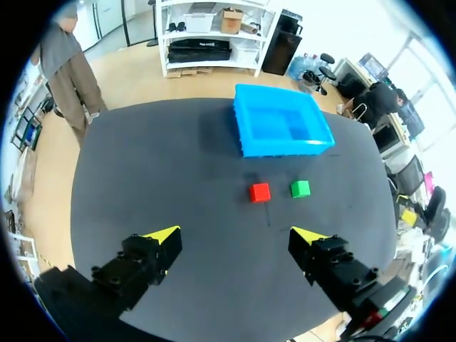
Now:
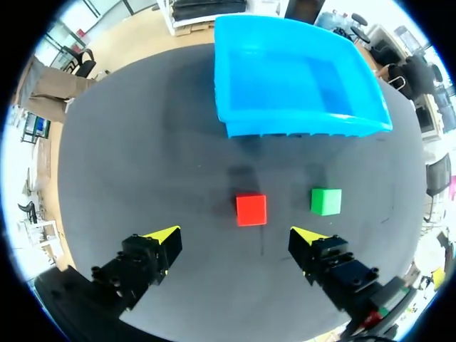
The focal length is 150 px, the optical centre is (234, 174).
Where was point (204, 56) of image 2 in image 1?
[221, 107]
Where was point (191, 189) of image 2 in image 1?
[222, 187]
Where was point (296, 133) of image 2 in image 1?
[278, 155]
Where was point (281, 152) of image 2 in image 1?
[271, 165]
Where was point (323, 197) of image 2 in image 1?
[298, 185]
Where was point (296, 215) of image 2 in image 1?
[284, 200]
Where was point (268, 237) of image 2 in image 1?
[270, 214]
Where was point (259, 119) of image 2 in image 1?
[264, 144]
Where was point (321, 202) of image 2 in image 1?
[298, 188]
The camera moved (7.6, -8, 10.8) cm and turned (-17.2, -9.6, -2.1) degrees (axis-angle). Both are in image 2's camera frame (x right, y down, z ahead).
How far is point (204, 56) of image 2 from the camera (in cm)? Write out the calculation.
Match in image 1: (221, 107)
Lens distortion: too large to triangulate
Depth ~ 18.1 cm
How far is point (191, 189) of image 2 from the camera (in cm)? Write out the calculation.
Match in image 1: (222, 187)
Lens distortion: small
With the camera's turn undone = (222, 187) rotated by (17.2, 9.6, 2.1) degrees = (248, 141)
Shift in x = 248 - 191 = 57 px
Pixels from centre = 248 - 234 = 14 px
Depth = (focal length * move right - pixels from centre * move ahead) / shift = (150 * 7.6 - 14 * 10.8) / 57 = (1140 - 151.2) / 57 = 988.8 / 57 = 17.3 cm
